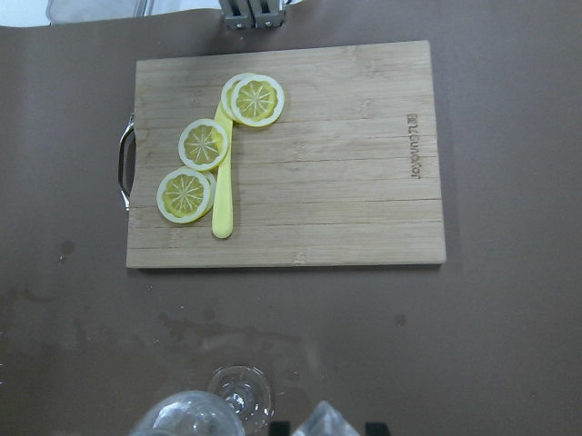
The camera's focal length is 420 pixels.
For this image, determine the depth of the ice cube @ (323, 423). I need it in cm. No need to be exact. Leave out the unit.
17
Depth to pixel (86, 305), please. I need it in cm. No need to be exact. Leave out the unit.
46
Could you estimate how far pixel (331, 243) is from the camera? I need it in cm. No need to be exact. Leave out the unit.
42
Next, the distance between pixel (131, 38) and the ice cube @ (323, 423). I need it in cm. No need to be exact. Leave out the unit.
50
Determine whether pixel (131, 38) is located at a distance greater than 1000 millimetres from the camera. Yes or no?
no
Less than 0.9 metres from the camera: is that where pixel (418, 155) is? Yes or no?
yes
